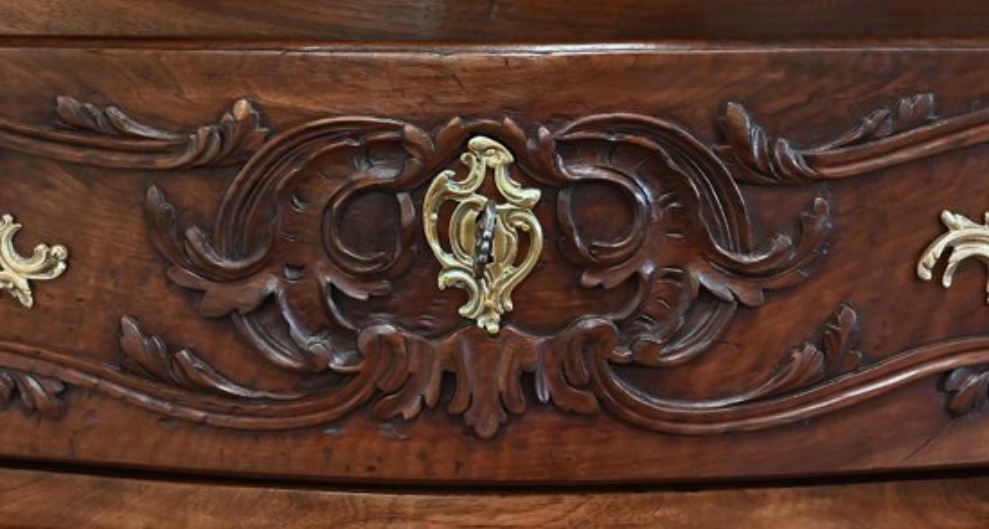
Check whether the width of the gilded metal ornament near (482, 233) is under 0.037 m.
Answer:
No.
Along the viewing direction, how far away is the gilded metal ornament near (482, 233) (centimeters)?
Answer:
98.2 cm.
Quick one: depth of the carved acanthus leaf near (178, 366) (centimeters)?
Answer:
102.9 cm.
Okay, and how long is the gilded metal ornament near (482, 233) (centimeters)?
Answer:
10.9 cm.
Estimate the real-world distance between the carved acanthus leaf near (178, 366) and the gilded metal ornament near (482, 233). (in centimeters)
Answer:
19.6 cm.
